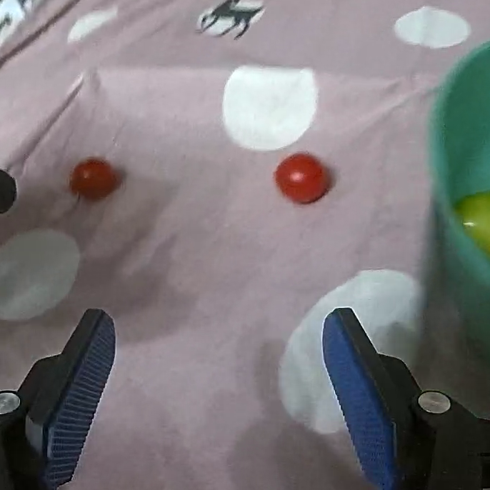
Would a robot that believes the dark red tomato at (95, 180) is further left than the small red tomato at (301, 176) in this view be mistaken?
A: yes
B: no
Answer: B
Which side of the small red tomato at (301, 176) needs a block so the dark red tomato at (95, 180) can't slide sideways into it, right or left, from the camera's view?
A: right
B: left
Answer: B
